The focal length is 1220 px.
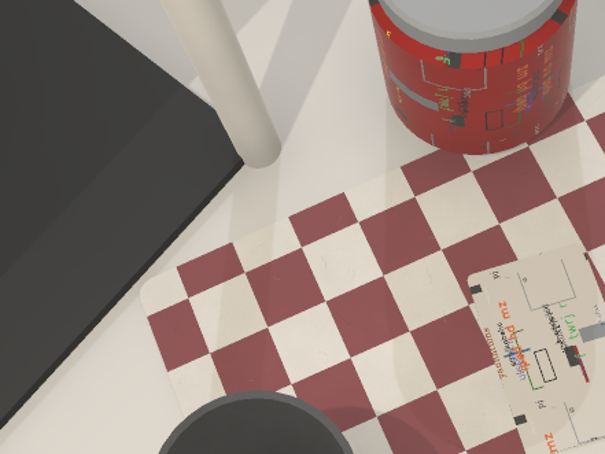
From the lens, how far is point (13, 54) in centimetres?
62.8

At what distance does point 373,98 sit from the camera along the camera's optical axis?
59.5cm

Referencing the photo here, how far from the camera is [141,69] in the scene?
2.009 ft

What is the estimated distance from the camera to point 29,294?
579 millimetres

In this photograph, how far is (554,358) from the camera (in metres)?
0.535

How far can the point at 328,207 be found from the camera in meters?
0.577

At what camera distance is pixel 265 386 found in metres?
0.552

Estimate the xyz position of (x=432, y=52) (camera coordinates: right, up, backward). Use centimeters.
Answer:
(5.2, 7.0, -49.0)

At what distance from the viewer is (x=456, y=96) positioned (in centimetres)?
51.4

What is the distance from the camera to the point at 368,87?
597mm

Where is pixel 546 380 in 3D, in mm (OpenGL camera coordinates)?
(106, -67, -532)
